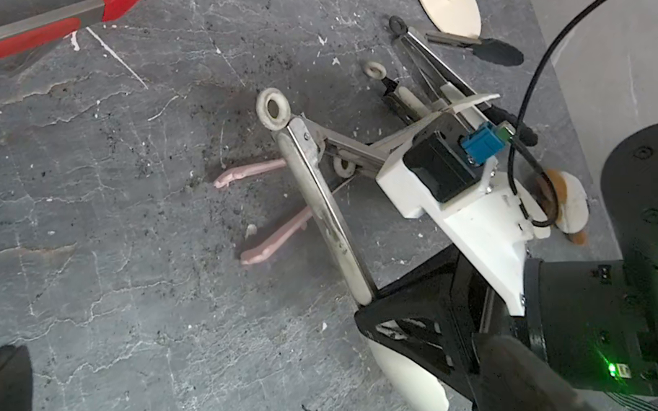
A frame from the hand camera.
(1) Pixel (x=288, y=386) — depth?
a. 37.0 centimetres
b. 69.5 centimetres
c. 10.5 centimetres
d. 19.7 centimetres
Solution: a. 37.0 centimetres
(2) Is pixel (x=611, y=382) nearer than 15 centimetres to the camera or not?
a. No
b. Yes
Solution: a. No
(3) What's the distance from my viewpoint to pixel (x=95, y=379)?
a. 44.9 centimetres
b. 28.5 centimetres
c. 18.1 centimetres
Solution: b. 28.5 centimetres
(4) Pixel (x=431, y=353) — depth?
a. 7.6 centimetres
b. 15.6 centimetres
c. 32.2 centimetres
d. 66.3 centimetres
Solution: c. 32.2 centimetres
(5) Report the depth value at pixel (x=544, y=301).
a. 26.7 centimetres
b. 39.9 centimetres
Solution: a. 26.7 centimetres
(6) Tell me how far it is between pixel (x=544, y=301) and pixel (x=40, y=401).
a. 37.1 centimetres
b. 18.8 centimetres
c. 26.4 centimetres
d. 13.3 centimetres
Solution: c. 26.4 centimetres
